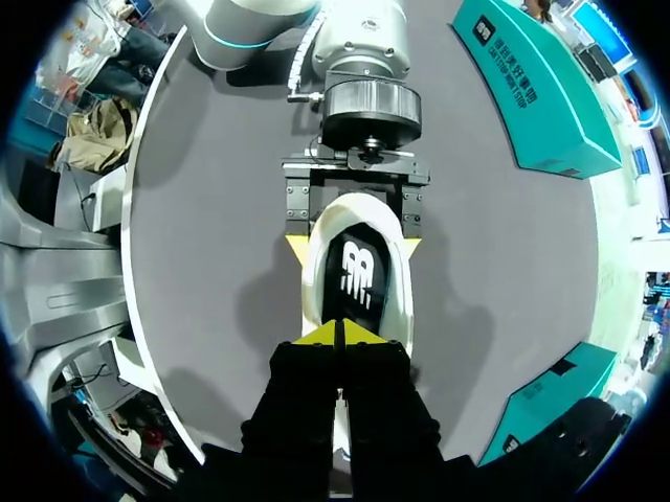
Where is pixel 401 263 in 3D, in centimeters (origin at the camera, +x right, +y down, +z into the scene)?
(4.2, 1.5, 14.7)

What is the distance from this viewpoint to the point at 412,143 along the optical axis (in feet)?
0.81

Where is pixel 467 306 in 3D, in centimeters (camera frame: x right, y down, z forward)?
(16.2, 8.4, 24.0)

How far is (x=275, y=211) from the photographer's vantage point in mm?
240

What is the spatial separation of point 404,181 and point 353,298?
117 millimetres

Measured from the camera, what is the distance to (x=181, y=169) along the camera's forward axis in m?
0.24

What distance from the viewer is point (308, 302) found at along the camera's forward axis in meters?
0.16

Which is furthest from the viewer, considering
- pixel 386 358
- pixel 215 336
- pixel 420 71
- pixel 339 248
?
pixel 420 71

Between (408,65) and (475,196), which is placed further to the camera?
(475,196)

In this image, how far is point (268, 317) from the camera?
235 millimetres

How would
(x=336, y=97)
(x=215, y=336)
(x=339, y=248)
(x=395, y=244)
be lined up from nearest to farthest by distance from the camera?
(x=336, y=97) → (x=395, y=244) → (x=339, y=248) → (x=215, y=336)

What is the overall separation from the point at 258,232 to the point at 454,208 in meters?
0.23

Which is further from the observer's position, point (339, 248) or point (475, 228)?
point (475, 228)

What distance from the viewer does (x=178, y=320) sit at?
0.23 meters

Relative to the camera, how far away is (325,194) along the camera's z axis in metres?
0.24

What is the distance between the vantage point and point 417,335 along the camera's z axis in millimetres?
238

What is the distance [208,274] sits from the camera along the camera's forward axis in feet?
0.77

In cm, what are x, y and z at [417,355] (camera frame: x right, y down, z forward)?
(9.6, 14.1, 23.7)

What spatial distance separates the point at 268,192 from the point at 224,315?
0.16 meters

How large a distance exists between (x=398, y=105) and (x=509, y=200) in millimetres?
253

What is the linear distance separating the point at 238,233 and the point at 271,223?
0.04 meters

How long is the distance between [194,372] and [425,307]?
1.095ft

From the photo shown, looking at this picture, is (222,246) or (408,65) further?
(222,246)
